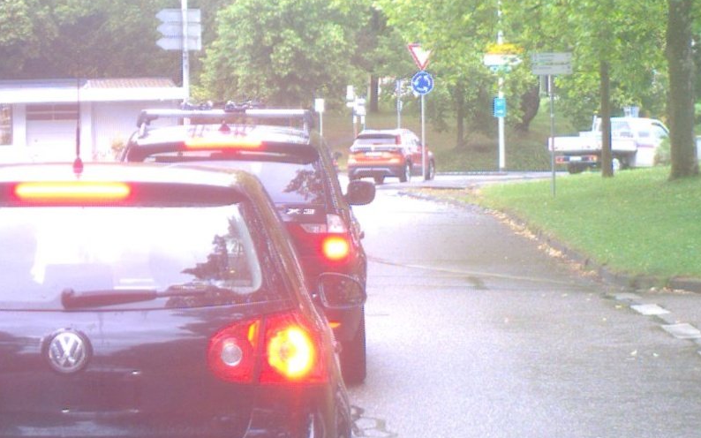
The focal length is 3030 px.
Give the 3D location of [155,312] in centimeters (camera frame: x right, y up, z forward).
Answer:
(-57, -27, 890)

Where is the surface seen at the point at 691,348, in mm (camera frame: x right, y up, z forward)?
(2540, -960, 22542)

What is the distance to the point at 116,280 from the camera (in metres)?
8.99

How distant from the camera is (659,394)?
61.3 ft

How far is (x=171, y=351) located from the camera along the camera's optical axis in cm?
887

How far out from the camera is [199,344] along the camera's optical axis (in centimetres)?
878

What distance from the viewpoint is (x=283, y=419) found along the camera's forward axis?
8861mm

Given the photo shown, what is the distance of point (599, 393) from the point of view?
61.4 ft

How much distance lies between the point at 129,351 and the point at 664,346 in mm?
14398

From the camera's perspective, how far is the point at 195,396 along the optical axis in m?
8.81

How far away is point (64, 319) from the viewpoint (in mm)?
8778

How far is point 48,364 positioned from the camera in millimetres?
8778

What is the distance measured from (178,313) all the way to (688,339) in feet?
48.7

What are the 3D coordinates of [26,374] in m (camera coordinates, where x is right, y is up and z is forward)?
(-0.93, -0.45, 8.73)
